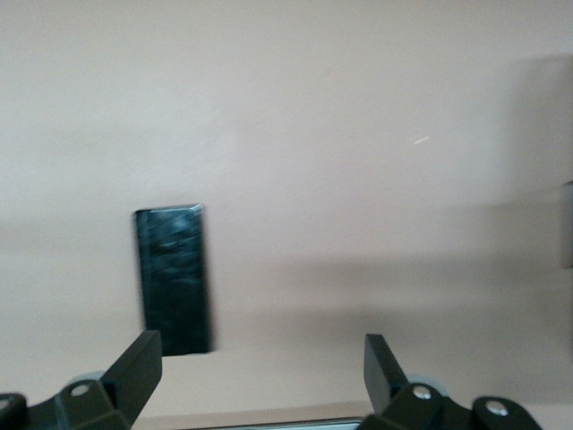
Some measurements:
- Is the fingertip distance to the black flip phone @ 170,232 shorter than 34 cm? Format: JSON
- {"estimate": true}
